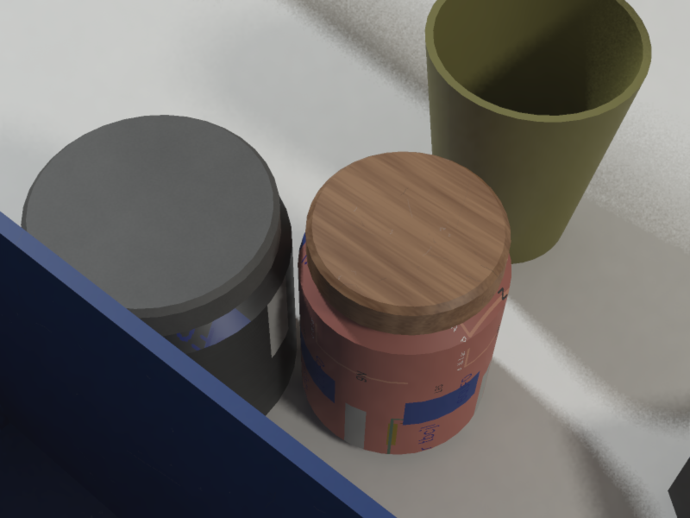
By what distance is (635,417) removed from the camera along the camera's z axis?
40.5 cm

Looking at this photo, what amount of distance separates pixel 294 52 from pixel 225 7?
0.155 ft

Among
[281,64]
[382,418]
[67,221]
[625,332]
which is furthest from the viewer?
[281,64]

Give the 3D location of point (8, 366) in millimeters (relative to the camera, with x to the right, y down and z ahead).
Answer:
(-105, 33, 331)

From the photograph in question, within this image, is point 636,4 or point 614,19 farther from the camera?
point 636,4

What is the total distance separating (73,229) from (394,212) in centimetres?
10.1

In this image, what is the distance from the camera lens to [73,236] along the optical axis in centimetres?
33.4

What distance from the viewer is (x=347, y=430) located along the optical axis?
15.10 inches

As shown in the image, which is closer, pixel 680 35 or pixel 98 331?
pixel 98 331

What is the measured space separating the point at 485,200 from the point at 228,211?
8.2 cm

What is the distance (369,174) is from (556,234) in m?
0.123

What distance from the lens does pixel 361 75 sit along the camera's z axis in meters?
0.508

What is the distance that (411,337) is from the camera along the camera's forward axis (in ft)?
1.080

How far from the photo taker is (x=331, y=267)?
12.77 inches

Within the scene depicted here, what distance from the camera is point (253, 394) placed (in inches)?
14.83

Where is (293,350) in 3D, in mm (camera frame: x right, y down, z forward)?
(-19, 34, 399)

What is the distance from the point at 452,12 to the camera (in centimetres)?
40.0
